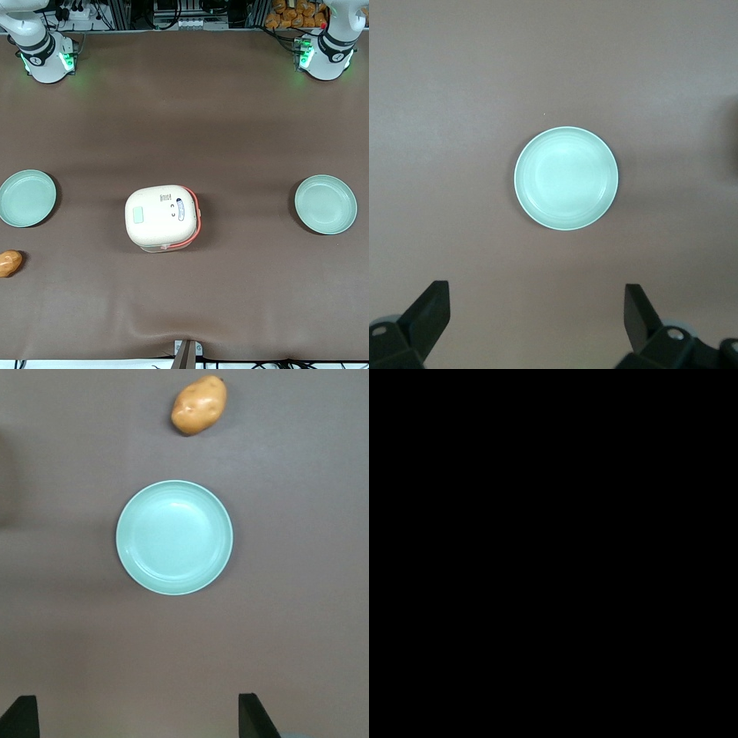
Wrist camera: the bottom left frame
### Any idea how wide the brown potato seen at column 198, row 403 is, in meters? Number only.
0.092

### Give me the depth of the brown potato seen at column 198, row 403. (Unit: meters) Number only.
0.501

